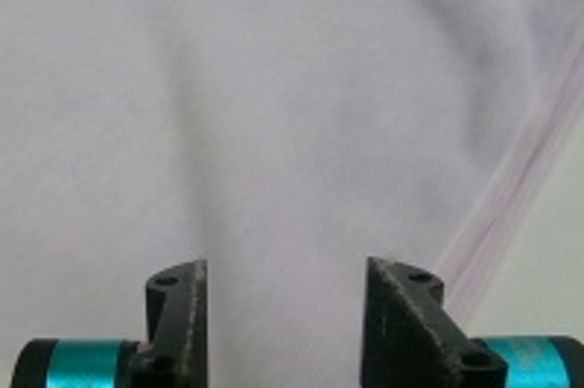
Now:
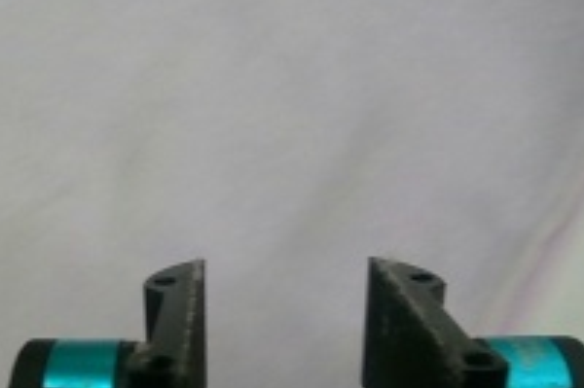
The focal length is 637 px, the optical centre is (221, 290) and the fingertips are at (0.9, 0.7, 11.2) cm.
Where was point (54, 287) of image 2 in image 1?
[53, 276]
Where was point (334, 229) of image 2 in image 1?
[318, 223]
